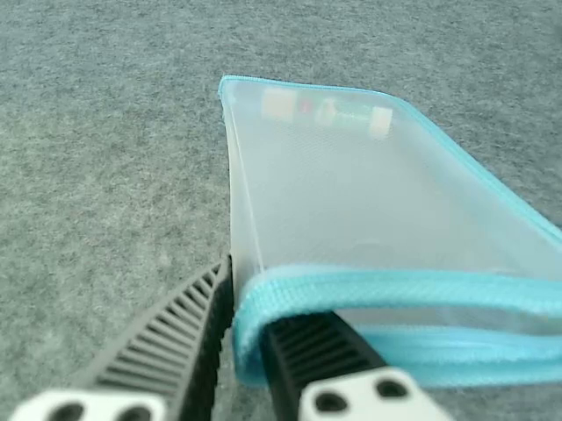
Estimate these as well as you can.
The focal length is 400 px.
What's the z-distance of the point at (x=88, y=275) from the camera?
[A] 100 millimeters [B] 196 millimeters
B

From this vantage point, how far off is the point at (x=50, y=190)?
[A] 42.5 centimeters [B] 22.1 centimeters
B

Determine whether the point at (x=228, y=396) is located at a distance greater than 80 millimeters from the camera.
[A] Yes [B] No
A

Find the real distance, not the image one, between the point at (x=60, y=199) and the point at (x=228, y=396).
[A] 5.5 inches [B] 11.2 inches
A

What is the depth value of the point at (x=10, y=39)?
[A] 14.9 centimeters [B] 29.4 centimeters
B

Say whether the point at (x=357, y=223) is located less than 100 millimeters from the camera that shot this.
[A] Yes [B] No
B

